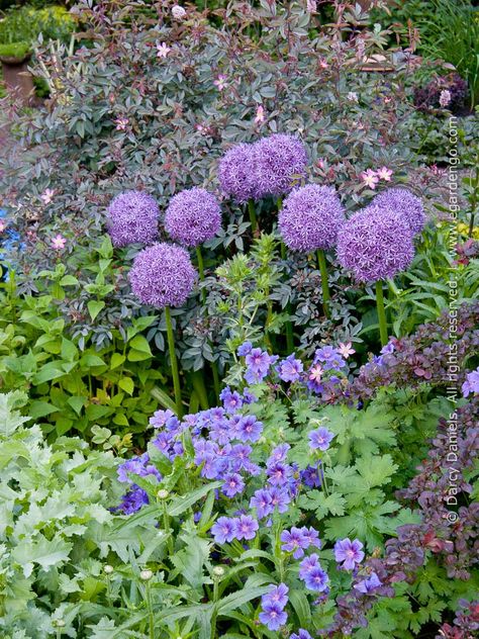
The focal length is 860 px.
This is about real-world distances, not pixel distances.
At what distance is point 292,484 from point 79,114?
2.21 m

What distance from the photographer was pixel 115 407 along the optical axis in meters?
3.29

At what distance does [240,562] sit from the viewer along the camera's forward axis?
7.14ft

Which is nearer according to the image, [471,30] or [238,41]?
[238,41]

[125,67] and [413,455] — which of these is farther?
[125,67]

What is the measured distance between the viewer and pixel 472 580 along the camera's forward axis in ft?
7.01

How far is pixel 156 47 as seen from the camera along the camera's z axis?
388 cm

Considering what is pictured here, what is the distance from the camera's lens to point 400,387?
7.81 feet

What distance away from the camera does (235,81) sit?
3.59m

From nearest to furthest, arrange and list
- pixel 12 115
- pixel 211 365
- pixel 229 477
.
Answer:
pixel 229 477 < pixel 211 365 < pixel 12 115

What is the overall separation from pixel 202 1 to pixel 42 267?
6.38 metres

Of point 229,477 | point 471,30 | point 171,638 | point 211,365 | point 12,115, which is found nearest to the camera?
point 171,638

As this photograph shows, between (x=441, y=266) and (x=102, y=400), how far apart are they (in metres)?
1.38

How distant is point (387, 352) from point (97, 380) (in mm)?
1426

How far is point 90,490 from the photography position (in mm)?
2365

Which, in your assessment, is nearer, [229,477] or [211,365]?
[229,477]

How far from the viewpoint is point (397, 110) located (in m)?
3.69

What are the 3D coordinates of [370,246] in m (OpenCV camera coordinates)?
(0.40, -0.22, 2.63)

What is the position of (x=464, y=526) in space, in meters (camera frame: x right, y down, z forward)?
(0.51, 0.47, 1.95)

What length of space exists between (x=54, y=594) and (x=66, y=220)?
1.66m

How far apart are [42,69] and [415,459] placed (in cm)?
292

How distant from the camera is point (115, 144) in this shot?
367cm

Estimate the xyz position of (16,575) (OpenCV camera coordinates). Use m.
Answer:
(-0.55, 0.63, 2.12)
